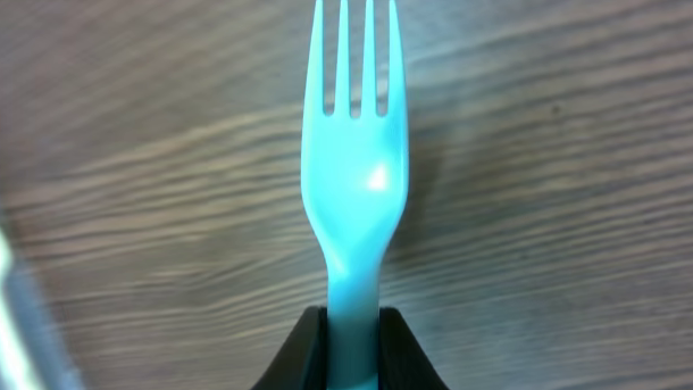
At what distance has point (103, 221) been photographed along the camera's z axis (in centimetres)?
20.8

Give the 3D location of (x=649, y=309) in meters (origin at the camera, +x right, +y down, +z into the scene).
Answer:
(0.132, 0.050, 0.157)

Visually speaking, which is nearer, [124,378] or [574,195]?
[574,195]

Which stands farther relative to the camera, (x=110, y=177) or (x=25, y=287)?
(x=25, y=287)

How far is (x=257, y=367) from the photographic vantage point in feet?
0.677

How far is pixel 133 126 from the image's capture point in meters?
0.192

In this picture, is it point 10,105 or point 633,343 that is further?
point 10,105

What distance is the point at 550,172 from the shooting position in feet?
0.508

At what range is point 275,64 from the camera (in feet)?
0.557

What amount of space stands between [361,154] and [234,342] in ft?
0.522

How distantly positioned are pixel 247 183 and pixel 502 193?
4.75 inches

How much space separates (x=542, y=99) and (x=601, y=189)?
0.149ft

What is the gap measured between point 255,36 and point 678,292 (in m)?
0.217

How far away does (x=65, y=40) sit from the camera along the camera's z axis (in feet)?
0.623

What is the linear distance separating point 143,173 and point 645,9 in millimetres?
236

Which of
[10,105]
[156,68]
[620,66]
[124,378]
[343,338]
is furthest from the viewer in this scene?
[124,378]

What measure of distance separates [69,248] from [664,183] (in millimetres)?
302

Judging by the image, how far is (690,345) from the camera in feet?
0.515

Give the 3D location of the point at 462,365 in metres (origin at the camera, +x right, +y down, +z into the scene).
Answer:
(0.058, 0.084, 0.180)

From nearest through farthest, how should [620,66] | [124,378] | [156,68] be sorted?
[620,66]
[156,68]
[124,378]

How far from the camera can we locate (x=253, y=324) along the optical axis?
0.201m

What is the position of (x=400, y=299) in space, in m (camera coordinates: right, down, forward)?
(0.027, 0.051, 0.180)

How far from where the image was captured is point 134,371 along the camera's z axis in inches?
8.88
